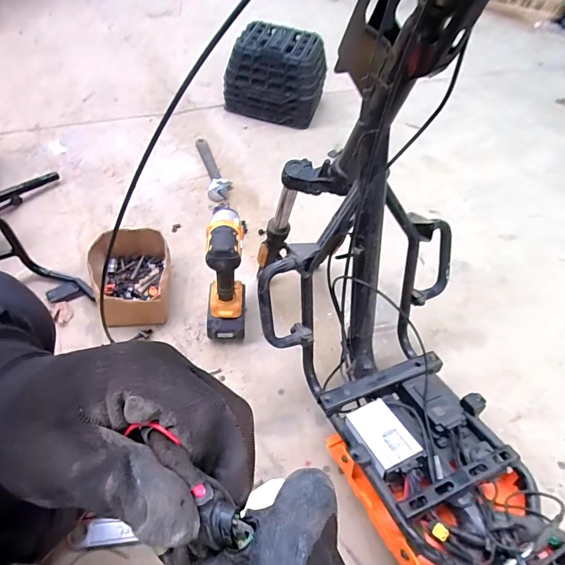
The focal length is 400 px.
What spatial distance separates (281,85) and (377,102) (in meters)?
0.885

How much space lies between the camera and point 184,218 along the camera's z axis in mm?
1010

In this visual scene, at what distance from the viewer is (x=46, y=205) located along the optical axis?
1012 millimetres

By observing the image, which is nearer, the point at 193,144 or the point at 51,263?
the point at 51,263

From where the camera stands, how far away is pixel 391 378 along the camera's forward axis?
669 mm

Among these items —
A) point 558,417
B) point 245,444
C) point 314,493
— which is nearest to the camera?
point 314,493

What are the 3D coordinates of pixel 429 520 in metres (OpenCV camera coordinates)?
(0.190, 0.311, 0.530)

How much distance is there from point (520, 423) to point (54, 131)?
146.8 cm

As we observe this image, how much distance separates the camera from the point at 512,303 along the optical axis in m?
0.969

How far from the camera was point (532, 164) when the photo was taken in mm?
1385

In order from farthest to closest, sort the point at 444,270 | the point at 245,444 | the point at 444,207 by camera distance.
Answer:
the point at 444,207 > the point at 444,270 > the point at 245,444

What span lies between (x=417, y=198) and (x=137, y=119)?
0.937 m

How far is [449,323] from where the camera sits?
91.9 cm

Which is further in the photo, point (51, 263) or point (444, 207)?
point (444, 207)

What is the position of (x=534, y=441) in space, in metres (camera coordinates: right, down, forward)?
(0.470, 0.298, 0.771)

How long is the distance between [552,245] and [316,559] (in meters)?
1.234

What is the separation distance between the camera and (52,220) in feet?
3.211

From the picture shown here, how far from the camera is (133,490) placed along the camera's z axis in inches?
5.55

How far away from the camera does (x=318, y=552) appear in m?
0.134

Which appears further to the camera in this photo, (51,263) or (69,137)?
(69,137)

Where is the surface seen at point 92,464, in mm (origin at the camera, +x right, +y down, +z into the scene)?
(-72, 69, 146)

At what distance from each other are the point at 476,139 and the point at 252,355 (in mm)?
1107

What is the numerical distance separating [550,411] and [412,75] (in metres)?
0.714
